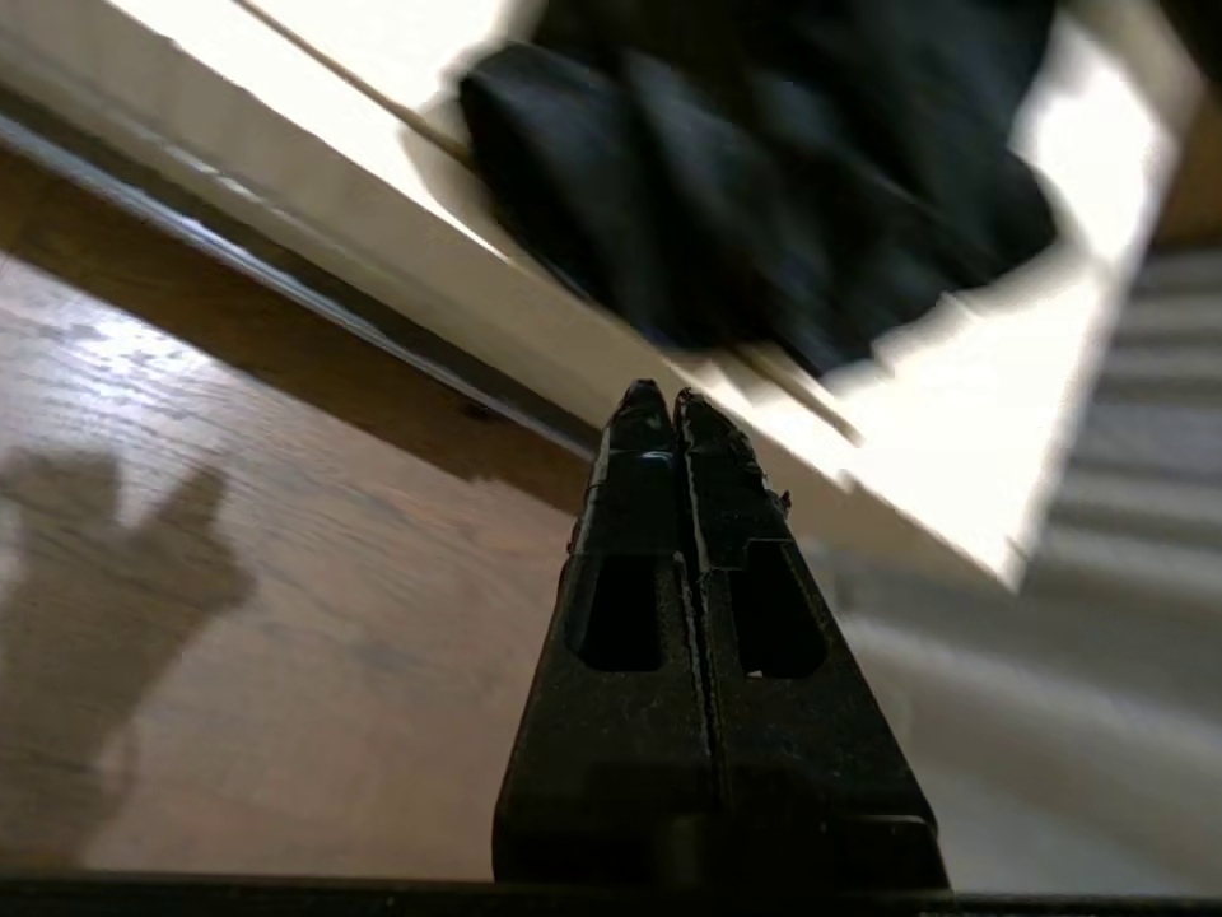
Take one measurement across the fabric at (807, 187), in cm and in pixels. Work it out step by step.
Actual size ≈ 15.8 cm
Opposite edges: (489, 187), (1038, 187)
Size in the image = 1038 - 489 = 549 px
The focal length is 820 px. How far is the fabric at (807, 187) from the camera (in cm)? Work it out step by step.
Depth = focal length × actual size / size in the image = 820 × 15.8 / 549 = 23.6 cm
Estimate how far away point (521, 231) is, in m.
0.253
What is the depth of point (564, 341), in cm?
32.9
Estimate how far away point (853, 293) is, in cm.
24.3
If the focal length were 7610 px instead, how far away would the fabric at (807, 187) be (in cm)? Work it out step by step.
Depth = focal length × actual size / size in the image = 7610 × 15.8 / 549 = 219.0 cm
